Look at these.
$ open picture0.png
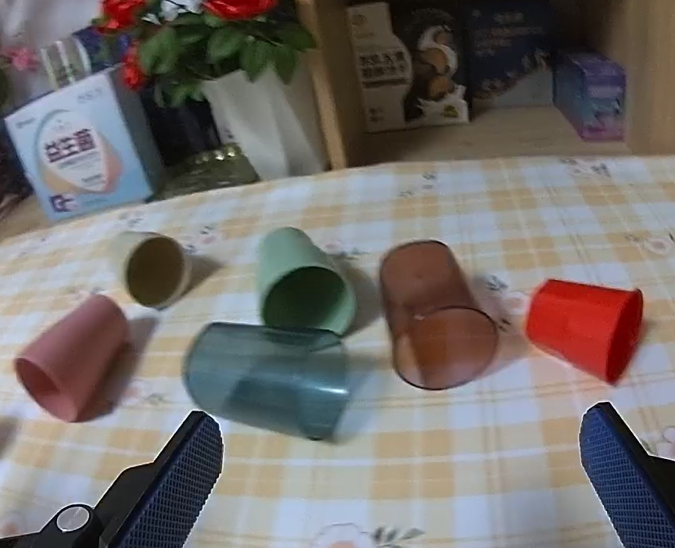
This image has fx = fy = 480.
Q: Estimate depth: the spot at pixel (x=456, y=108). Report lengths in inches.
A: approximately 29.4 in
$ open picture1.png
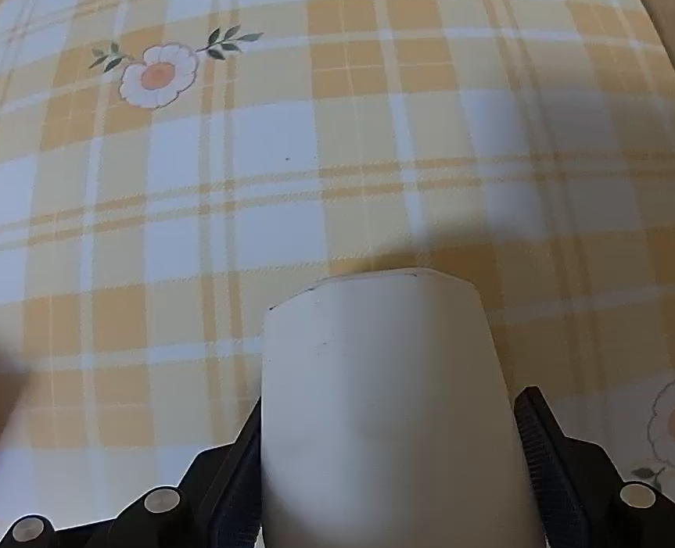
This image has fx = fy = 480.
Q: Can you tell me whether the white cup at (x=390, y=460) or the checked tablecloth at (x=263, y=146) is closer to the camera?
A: the white cup
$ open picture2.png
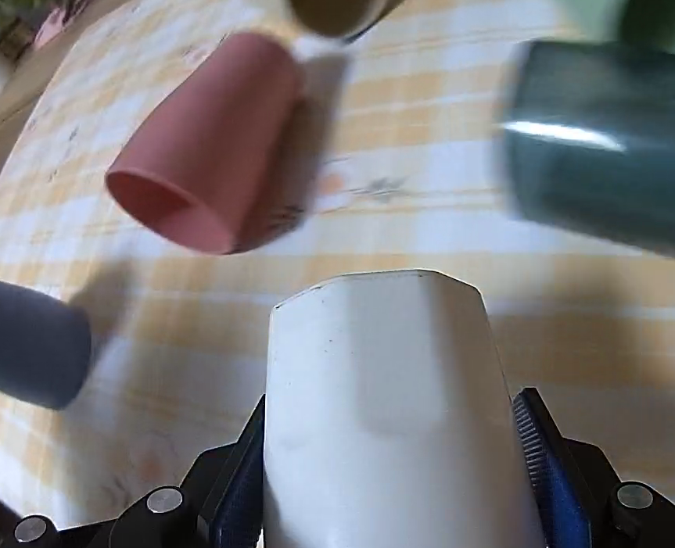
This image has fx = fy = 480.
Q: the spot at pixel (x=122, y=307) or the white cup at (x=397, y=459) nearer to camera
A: the white cup at (x=397, y=459)
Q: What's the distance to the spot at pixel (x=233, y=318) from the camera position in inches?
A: approximately 8.7 in
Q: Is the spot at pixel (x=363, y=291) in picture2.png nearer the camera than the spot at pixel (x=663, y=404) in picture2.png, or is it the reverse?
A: the spot at pixel (x=363, y=291) in picture2.png
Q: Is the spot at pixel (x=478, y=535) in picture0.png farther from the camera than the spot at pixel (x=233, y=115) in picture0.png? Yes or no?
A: no
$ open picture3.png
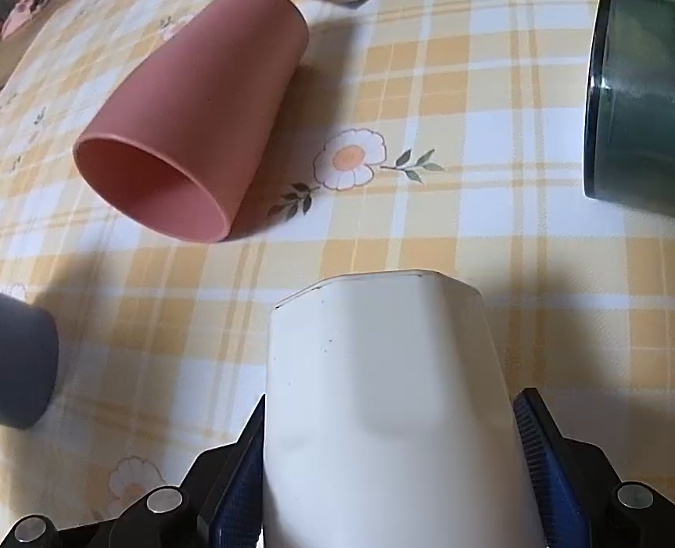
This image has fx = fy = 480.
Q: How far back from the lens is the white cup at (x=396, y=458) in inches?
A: approximately 2.9 in
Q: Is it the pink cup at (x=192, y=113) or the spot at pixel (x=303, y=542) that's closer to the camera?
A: the spot at pixel (x=303, y=542)
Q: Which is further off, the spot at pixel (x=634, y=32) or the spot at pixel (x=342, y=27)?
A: the spot at pixel (x=342, y=27)
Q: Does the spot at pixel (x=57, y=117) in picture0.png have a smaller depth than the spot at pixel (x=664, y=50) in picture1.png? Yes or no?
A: no
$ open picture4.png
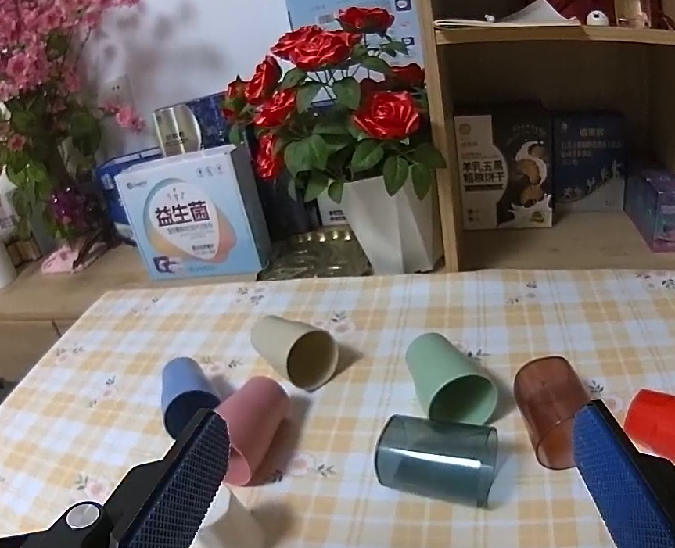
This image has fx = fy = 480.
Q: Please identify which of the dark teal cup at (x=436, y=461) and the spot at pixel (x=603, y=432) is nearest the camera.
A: the spot at pixel (x=603, y=432)
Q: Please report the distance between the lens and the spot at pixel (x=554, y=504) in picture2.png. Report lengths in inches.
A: approximately 2.9 in
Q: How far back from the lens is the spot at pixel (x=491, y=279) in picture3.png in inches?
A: approximately 5.8 in
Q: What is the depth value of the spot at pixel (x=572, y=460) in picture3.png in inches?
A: approximately 3.1 in
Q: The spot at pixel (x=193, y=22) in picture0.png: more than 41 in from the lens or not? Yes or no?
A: no
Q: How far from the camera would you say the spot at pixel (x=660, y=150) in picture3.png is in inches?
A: approximately 3.7 in
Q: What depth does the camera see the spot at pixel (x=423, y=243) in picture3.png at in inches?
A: approximately 6.4 in
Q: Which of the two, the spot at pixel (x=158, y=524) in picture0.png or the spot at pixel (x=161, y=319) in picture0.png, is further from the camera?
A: the spot at pixel (x=161, y=319) in picture0.png
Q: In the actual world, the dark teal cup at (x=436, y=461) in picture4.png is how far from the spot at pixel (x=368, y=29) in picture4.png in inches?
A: approximately 21.6 in
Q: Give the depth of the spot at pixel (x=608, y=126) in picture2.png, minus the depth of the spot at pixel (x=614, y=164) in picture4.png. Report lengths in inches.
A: -27.6 in
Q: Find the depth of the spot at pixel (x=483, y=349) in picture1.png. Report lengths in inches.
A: approximately 3.5 in
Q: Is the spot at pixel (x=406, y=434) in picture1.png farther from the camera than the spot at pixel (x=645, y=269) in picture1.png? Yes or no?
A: no
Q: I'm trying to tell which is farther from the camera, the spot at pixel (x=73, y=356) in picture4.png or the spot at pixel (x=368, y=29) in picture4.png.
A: the spot at pixel (x=73, y=356) in picture4.png
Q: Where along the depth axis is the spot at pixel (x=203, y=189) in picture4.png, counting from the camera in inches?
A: approximately 33.2 in
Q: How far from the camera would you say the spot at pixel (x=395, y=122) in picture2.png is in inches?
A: approximately 8.9 in
